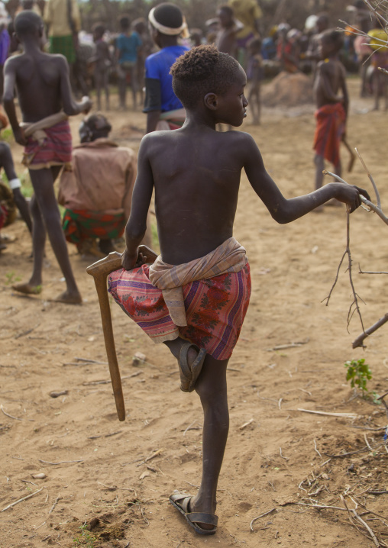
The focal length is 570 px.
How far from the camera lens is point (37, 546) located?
2066 mm

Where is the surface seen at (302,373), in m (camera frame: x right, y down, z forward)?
(0.63, 0.58, 3.35)

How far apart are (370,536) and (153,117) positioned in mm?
2928

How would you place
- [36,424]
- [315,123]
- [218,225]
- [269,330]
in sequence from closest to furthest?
[218,225], [36,424], [269,330], [315,123]

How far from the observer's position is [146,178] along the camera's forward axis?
2.00 m

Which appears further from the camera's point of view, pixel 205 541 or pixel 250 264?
pixel 250 264

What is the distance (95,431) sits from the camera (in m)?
2.81

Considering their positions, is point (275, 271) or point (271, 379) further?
point (275, 271)

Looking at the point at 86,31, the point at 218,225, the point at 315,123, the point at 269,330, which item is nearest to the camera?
the point at 218,225

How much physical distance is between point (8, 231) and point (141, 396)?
3.48 metres

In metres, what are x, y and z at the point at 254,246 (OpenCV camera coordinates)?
(0.60, -0.27, 5.63)

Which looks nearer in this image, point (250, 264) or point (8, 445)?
point (8, 445)

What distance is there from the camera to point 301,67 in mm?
16391

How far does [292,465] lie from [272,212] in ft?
3.92

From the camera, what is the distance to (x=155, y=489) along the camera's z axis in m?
2.40

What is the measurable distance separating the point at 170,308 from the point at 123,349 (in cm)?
175

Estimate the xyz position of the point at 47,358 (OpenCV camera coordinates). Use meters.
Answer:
(-0.91, 0.52, 3.55)

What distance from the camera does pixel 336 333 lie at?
3812 mm

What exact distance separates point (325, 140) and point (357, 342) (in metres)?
4.31

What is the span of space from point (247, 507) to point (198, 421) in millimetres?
638

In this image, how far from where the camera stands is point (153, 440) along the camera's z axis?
2.74 m

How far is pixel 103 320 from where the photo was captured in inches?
93.2

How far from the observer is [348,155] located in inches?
361
